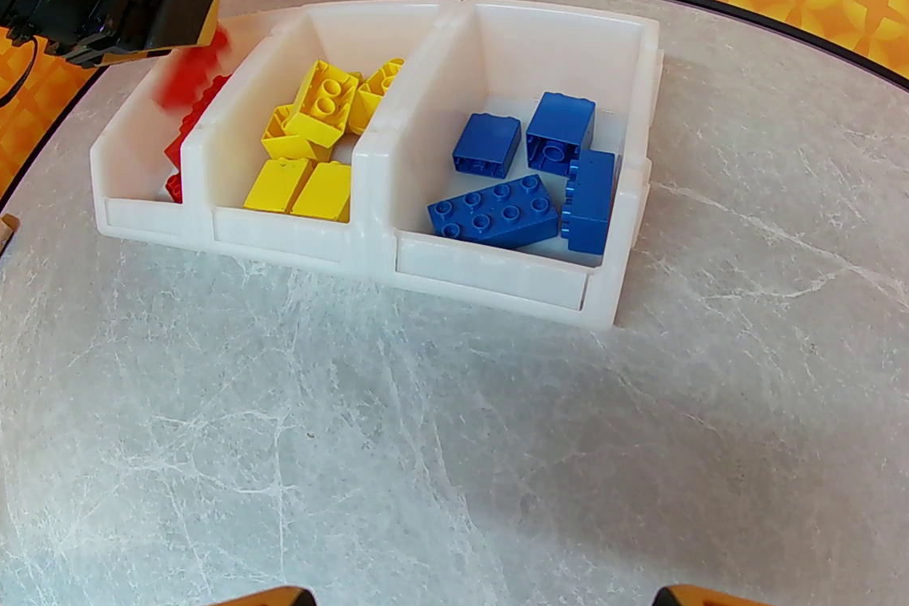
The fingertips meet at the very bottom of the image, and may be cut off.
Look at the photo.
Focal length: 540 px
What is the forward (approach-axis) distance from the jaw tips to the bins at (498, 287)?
~17.0 cm
